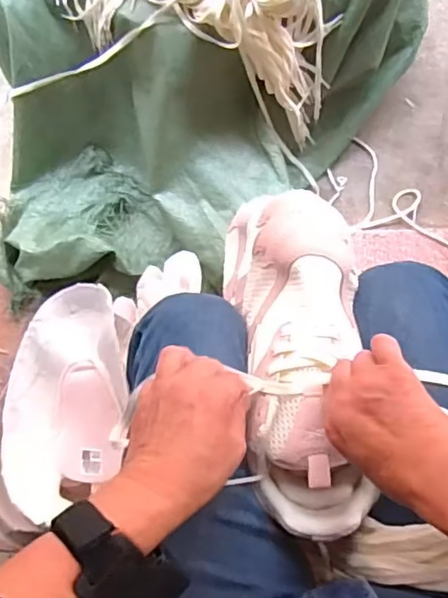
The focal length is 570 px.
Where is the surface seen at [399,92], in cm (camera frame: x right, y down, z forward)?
(31.6, -37.1, 100.0)

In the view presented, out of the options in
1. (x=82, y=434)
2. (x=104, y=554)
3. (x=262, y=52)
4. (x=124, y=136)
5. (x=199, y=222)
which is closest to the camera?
(x=104, y=554)

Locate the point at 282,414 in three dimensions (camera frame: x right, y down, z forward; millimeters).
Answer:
(45, 86, 432)

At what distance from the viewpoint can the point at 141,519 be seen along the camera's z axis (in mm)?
328

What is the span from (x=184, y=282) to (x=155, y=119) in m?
0.246

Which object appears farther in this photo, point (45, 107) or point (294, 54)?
point (45, 107)

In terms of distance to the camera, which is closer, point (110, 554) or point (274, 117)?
point (110, 554)

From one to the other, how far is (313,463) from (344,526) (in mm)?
58

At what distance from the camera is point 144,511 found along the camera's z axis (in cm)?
33.2

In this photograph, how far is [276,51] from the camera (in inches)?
30.50

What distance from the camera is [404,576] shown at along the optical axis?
16.04 inches

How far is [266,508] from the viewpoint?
44.9 cm

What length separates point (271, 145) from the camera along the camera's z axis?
35.03 inches

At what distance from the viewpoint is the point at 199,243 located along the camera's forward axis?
0.890 metres

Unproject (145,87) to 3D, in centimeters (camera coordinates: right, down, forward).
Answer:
(-11.6, -31.4, 84.6)

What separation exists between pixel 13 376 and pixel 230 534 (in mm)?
300

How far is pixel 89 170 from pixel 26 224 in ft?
0.453

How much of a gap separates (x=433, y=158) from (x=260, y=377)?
678mm

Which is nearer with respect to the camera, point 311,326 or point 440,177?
point 311,326

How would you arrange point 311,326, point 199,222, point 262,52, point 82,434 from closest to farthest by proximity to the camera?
point 311,326 → point 82,434 → point 262,52 → point 199,222

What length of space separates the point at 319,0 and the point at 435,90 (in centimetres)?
34.3

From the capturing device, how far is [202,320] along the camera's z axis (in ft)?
1.584

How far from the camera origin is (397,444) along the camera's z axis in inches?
13.82
